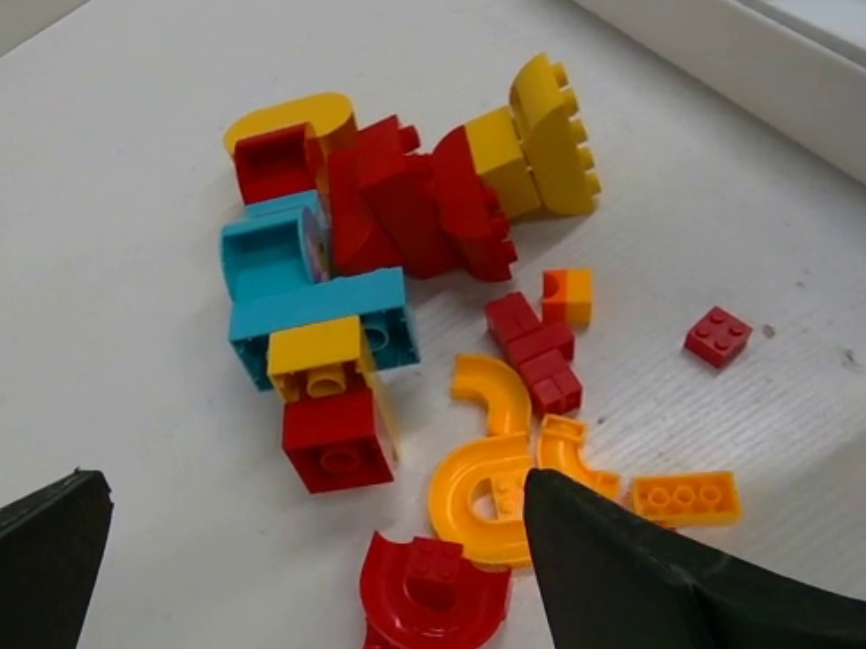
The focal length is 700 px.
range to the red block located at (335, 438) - 228 millimetres
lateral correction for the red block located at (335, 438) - 5 millimetres right
